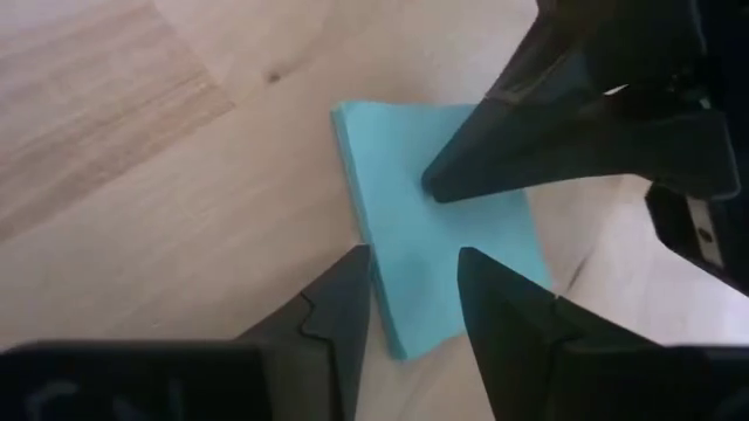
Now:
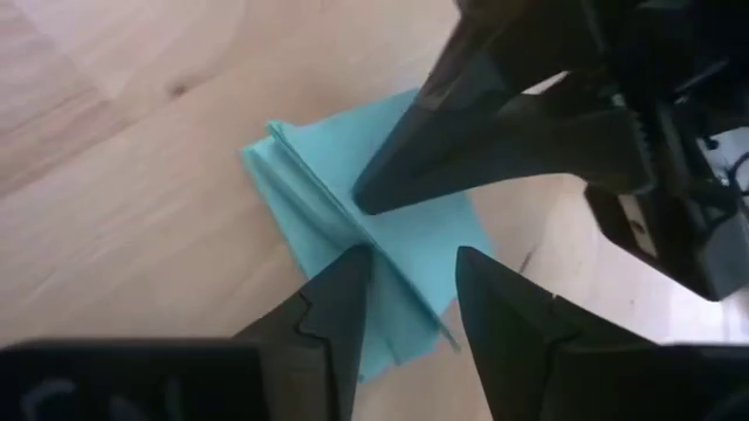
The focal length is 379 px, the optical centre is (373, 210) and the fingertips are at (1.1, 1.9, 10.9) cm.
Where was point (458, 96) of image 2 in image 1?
[543, 91]
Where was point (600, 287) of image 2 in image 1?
[651, 298]
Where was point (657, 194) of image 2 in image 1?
[734, 202]
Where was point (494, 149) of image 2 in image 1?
[572, 142]
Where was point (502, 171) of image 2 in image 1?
[575, 168]
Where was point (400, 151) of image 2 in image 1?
[475, 138]
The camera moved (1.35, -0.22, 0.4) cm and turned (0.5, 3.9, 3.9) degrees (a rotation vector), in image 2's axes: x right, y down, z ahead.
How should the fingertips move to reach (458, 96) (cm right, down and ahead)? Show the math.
Same point in image 1: (543, 91)
Lens distortion: small
With the camera's turn undone = (543, 91) rotated by (-0.5, -3.9, -3.9) degrees = (504, 88)
Parallax in x = 504 - 458 = 46 px
Pixels from centre = 504 - 373 = 131 px
Depth = (focal length * move right - pixels from centre * move ahead) / parallax = (379 * 1.35 - 131 * 0.4) / 46 = (511.65 - 52.4) / 46 = 459.25 / 46 = 10.0 cm
Right of the camera = (x - centre x) * depth / focal length = (458 - 373) * 10.0 / 379 = 2.2 cm
Down from the camera = (y - centre y) * depth / focal length = (96 - 210) * 10.0 / 379 = -3.0 cm
From the fingertips = (right, down, depth) - fingertips = (2.2, -3.0, 10.0) - (1.1, 1.9, 10.9) = (1.1, -4.9, -0.9) cm
Is that point where the fingertips would close? no
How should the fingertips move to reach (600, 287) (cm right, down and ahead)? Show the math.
Same point in image 1: (651, 298)
Lens distortion: small
With the camera's turn undone = (651, 298) rotated by (-0.5, -3.9, -3.9) degrees = (619, 280)
Parallax in x = 619 - 600 = 19 px
Pixels from centre = 619 - 373 = 246 px
Depth = (focal length * move right - pixels from centre * move ahead) / parallax = (379 * 1.35 - 246 * 0.4) / 19 = (511.65 - 98.4) / 19 = 413.25 / 19 = 21.8 cm
Right of the camera ≈ 13.2 cm
Down from the camera ≈ 4.5 cm
From the fingertips = (right, down, depth) - fingertips = (13.2, 4.5, 21.8) - (1.1, 1.9, 10.9) = (12.1, 2.6, 10.9) cm
Is that point where the fingertips would close? no
